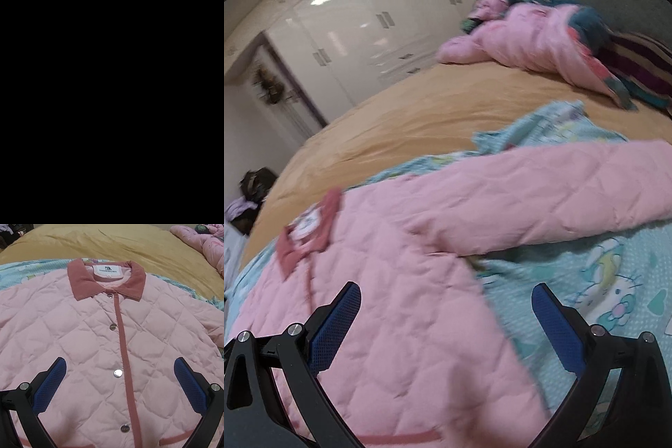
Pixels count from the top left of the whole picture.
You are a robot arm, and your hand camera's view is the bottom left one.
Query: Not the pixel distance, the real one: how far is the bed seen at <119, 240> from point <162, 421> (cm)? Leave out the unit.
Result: 80.8
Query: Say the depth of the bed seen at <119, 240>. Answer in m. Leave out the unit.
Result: 0.604
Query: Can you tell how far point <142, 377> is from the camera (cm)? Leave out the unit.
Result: 22.2
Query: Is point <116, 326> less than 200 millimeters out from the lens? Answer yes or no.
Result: No.
